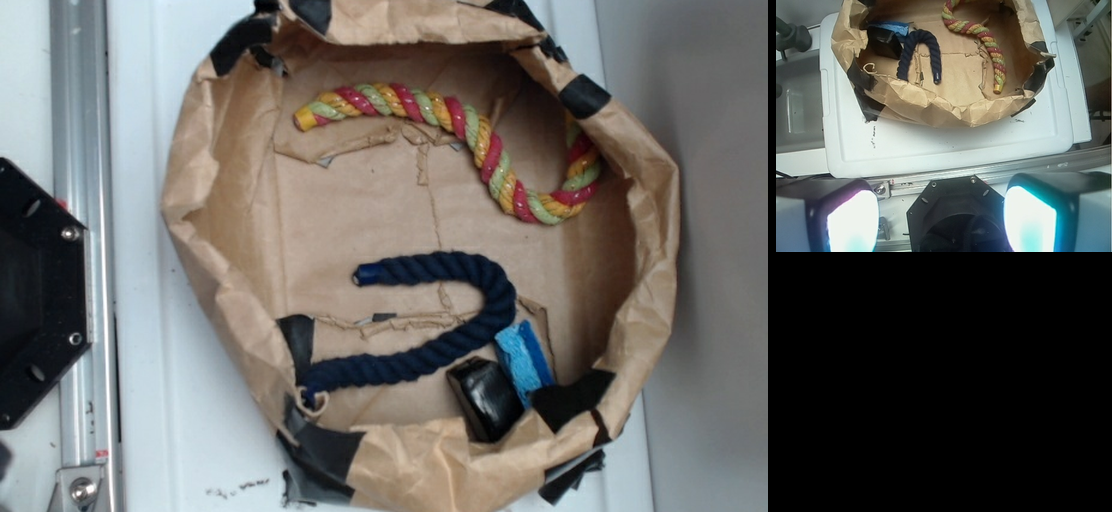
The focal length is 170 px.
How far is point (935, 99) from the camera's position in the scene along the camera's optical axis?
173mm

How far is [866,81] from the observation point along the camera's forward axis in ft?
0.591

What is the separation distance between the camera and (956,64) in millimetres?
279

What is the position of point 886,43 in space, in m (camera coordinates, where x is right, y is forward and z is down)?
(-0.069, 0.240, -0.120)

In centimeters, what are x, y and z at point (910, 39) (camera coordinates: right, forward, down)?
(-3.9, 26.9, -14.0)

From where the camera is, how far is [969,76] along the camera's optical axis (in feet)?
0.912

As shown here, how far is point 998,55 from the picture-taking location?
0.878ft

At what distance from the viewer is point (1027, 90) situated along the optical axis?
0.180 metres

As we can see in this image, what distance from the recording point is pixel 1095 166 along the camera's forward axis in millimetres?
286

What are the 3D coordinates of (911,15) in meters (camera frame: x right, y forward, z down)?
(-0.039, 0.279, -0.188)

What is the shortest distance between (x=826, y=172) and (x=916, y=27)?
0.961 ft

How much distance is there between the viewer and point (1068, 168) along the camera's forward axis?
11.18 inches

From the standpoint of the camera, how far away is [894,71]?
0.910ft
